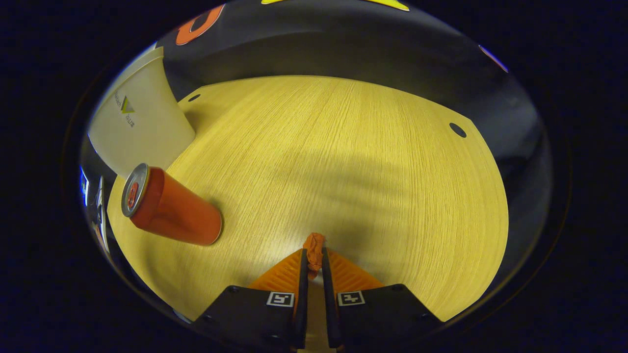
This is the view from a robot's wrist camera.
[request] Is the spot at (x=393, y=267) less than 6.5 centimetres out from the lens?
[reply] No
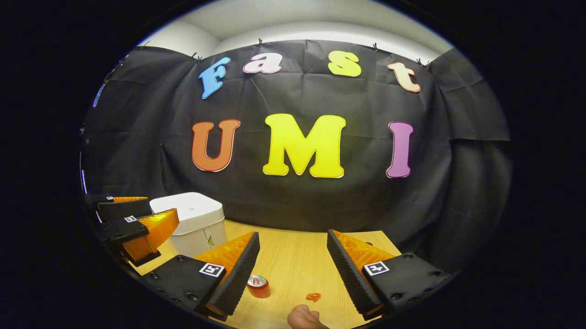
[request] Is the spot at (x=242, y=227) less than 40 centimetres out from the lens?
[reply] No
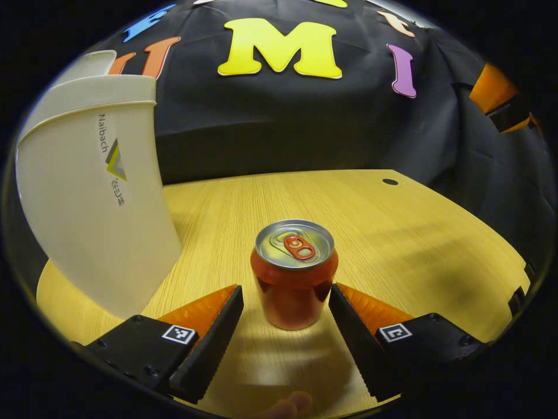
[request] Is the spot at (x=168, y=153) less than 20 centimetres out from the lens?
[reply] No
